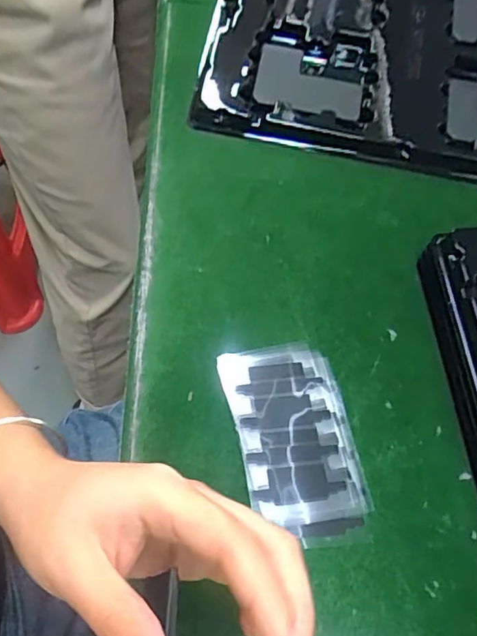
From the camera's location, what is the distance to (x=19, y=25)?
0.534 metres

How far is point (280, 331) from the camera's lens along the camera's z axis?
0.333 meters

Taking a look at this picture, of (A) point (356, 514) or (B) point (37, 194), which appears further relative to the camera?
(B) point (37, 194)

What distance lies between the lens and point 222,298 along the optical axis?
0.345 meters

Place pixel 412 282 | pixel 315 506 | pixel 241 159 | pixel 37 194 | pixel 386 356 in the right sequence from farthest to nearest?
pixel 37 194 > pixel 241 159 > pixel 412 282 > pixel 386 356 > pixel 315 506

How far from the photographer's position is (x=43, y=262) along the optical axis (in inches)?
28.31

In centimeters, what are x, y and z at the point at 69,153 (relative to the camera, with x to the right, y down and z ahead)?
(-17.5, -15.6, 59.4)

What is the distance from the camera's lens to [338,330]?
0.335 metres

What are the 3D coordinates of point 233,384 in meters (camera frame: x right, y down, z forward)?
(-0.004, 0.041, 0.305)

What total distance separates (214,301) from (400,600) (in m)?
0.202

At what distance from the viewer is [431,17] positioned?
0.487m

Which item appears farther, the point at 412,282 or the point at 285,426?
the point at 412,282

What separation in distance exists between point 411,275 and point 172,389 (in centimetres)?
17.4

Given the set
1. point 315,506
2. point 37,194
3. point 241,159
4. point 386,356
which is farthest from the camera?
point 37,194

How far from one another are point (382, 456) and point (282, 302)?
11.3cm

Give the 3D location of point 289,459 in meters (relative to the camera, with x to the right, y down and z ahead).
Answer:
(0.028, 0.079, 0.284)

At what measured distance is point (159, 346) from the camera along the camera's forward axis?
31.6 cm

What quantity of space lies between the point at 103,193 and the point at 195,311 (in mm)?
351

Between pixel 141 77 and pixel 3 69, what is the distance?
0.311m

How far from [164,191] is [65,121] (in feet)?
0.826

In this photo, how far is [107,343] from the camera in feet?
2.574

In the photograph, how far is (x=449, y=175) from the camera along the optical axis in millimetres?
419
